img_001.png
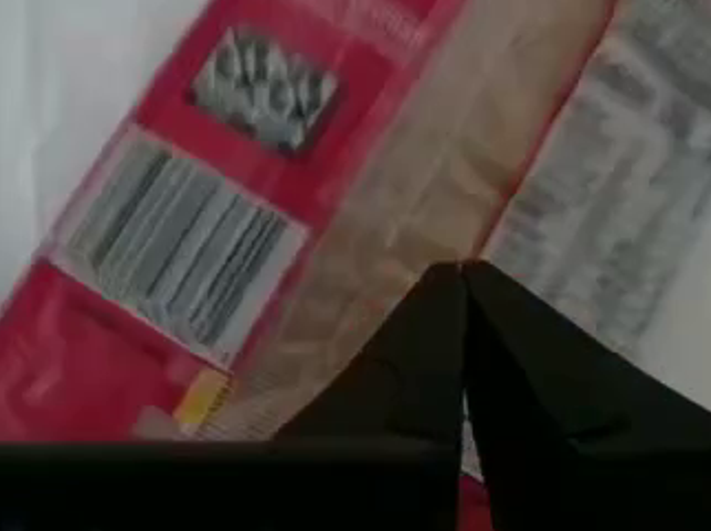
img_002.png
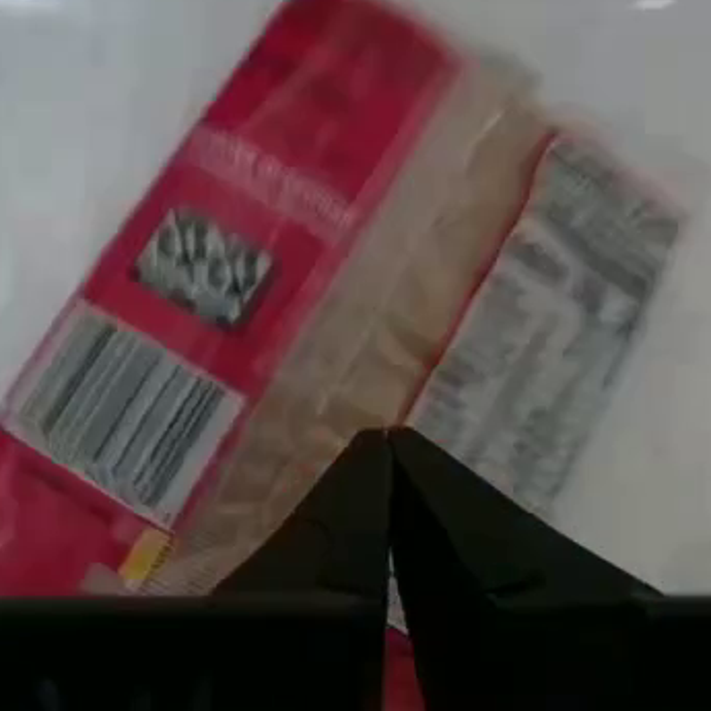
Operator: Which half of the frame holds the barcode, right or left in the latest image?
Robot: left
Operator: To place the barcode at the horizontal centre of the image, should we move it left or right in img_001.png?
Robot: right
